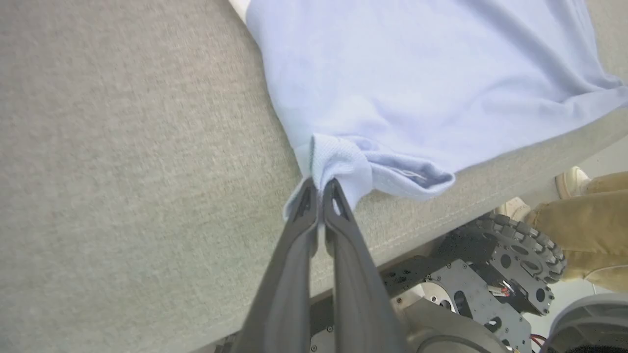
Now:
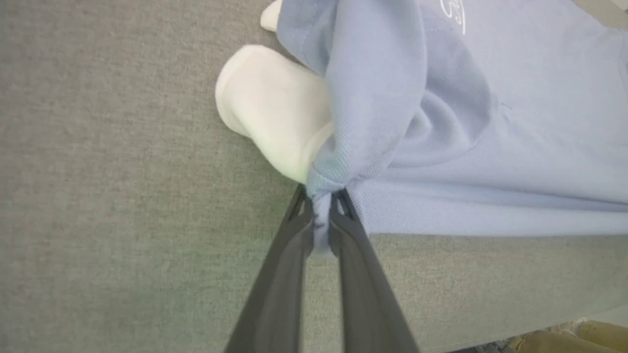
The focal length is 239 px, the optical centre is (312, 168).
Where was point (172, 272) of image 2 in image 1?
[169, 220]
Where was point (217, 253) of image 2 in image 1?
[200, 193]
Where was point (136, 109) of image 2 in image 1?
[81, 96]
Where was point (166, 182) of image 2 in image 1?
[131, 148]
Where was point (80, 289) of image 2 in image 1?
[97, 259]
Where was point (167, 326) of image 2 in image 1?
[183, 266]
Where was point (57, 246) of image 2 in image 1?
[63, 231]
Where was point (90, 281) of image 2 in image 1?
[103, 251]
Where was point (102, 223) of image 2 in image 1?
[93, 199]
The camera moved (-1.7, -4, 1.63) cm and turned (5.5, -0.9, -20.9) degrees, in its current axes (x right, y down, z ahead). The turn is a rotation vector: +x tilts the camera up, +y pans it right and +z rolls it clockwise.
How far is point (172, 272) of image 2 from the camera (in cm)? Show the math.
Same point in image 1: (169, 220)
Lens distortion: small
With the camera's turn undone = (169, 220) rotated by (-5.5, 0.9, 20.9) degrees = (159, 189)
Parallax in y = 189 - 272 = -83 px
Pixels from centre = 189 - 168 = 21 px
Depth = (focal length * move down - pixels from centre * move ahead) / parallax = (239 * (-4) - 21 * 1.63) / (-83) = (-956 - 34.23) / (-83) = -990.23 / (-83) = 11.9 cm
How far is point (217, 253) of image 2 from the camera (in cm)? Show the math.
Same point in image 1: (200, 193)
Lens distortion: small
With the camera's turn undone = (200, 193) rotated by (-5.5, 0.9, 20.9) degrees = (198, 175)
Parallax in y = 175 - 253 = -78 px
Pixels from centre = 175 - 168 = 7 px
Depth = (focal length * move down - pixels from centre * move ahead) / parallax = (239 * (-4) - 7 * 1.63) / (-78) = (-956 - 11.41) / (-78) = -967.41 / (-78) = 12.4 cm
